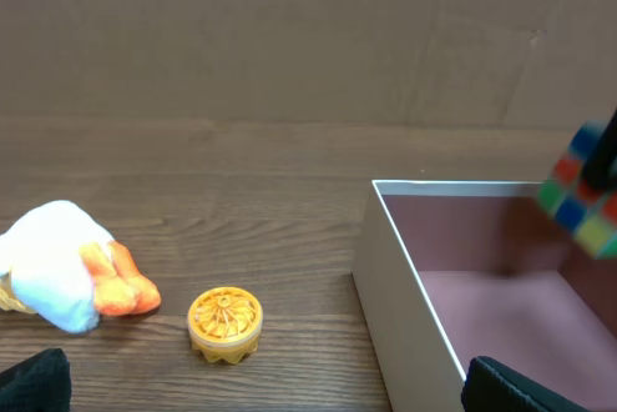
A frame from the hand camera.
[request] Measure the gap from the fingertips to the multicoloured cube. (in mm) Tell me briefly.
[reply] Straight-line range from the fingertips to the multicoloured cube: 233mm.
